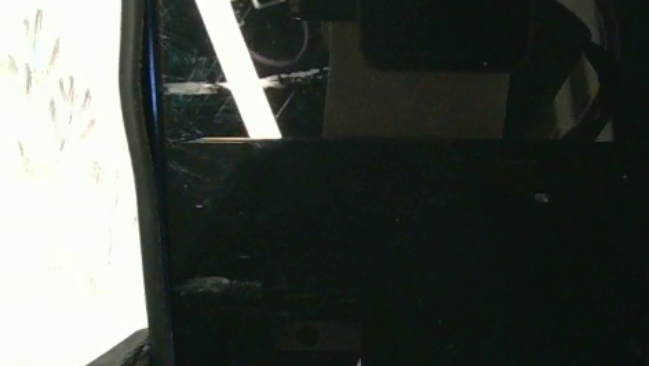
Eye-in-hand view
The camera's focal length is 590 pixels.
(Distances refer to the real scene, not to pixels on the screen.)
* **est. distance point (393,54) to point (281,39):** 0.5 inches.
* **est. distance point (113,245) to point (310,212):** 5.6 inches.
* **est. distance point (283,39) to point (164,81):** 0.6 inches.
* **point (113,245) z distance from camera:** 8.0 inches.
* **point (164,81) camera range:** 3.0 inches.
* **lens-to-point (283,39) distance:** 2.8 inches.
